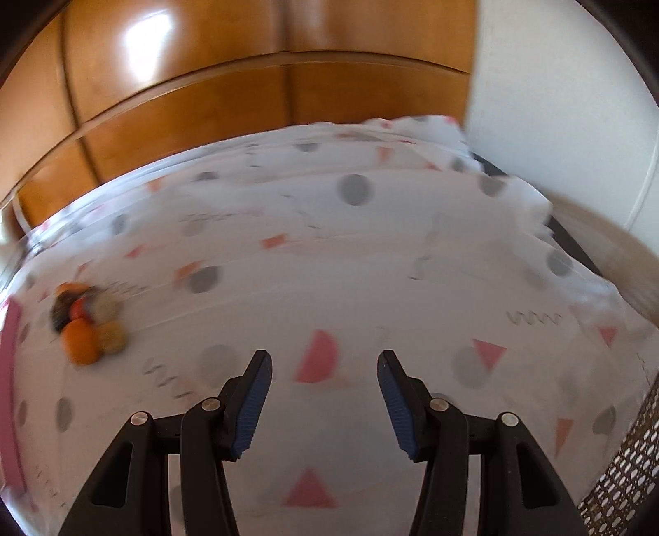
distance from camera to the spot at (419, 267) (centimetres) ... 18.4
the spot at (131, 193) z distance from camera (centimetres) ... 24.0
the spot at (108, 311) distance from lens (centimetres) ... 15.1
nearer the camera, the spot at (522, 334) or the spot at (131, 157) ... spot at (522, 334)
